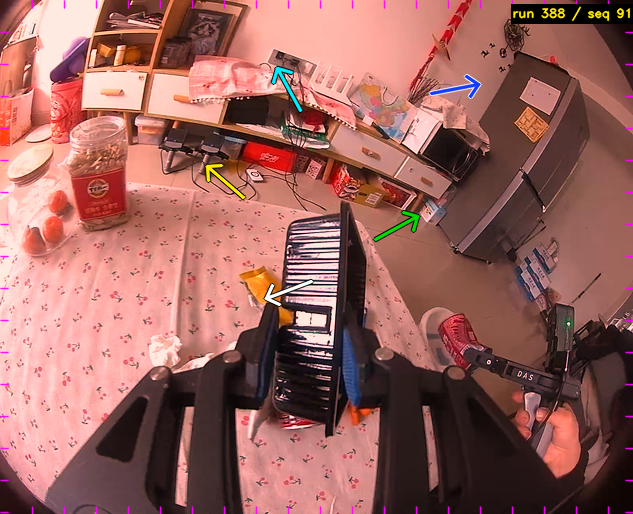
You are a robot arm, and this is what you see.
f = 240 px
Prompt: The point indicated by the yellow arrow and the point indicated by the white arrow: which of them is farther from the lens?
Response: point indicated by the yellow arrow

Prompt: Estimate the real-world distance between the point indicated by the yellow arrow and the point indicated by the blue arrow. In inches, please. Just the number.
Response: 75.0

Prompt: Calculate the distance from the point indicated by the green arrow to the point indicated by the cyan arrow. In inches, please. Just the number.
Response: 54.5

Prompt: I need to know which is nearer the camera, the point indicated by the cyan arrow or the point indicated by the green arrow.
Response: point indicated by the cyan arrow

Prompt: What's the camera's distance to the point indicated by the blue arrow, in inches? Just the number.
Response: 44.6

